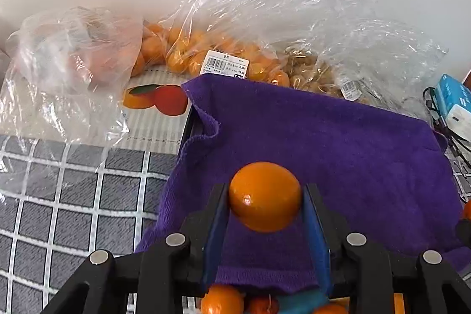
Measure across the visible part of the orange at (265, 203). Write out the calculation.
Physical size: about 3.2 cm
Edge pixels: (265, 162), (265, 232)
Apparent size = 232 - 162 = 70 px
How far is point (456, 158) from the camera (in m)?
0.36
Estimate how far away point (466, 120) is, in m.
0.40
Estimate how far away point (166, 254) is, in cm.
6.6
